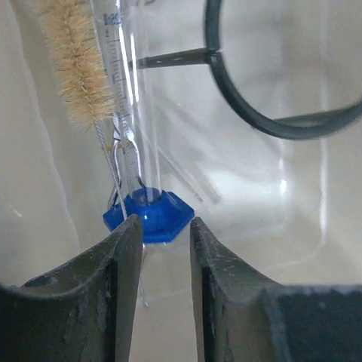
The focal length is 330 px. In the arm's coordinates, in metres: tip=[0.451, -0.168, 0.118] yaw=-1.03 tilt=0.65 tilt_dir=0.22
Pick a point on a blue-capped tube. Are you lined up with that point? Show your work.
Blue-capped tube: pixel (151, 214)
Where the gripper would land if lowered straight down: (148, 184)
Offset right in the picture ~ -0.001 m
Offset up in the picture ~ -0.013 m
Picture right, in the arm's axes = (cos(yaw), sin(yaw)) = (cos(-1.03), sin(-1.03)) = (0.515, -0.857)
Picture up, in the arm's axes = (-sin(yaw), cos(yaw)) = (0.857, 0.515)
Move = offset right * picture right + offset up * picture up = -0.001 * (0.515, -0.857) + (-0.013) * (0.857, 0.515) = (-0.012, -0.006) m
Target = tip + move = (0.451, -0.168) + (-0.012, -0.006) = (0.439, -0.174) m
Distance to move = sqrt((-0.012)**2 + (-0.006)**2) = 0.013 m
Lined up (within 0.02 m)? 0.013 < 0.02, so yes
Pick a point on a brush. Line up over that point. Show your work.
Brush: pixel (75, 60)
Where the gripper would land if lowered straight down: (148, 184)
Offset right in the picture ~ -0.038 m
Offset up in the picture ~ 0.072 m
Picture right, in the arm's axes = (cos(yaw), sin(yaw)) = (cos(-1.03), sin(-1.03)) = (0.515, -0.857)
Picture up, in the arm's axes = (-sin(yaw), cos(yaw)) = (0.857, 0.515)
Move = offset right * picture right + offset up * picture up = -0.038 * (0.515, -0.857) + 0.072 * (0.857, 0.515) = (0.042, 0.070) m
Target = tip + move = (0.451, -0.168) + (0.042, 0.070) = (0.493, -0.098) m
Distance to move = sqrt(0.042**2 + 0.070**2) = 0.082 m
Lined up before the move (within 0.02 m)? 0.082 >= 0.02, so no
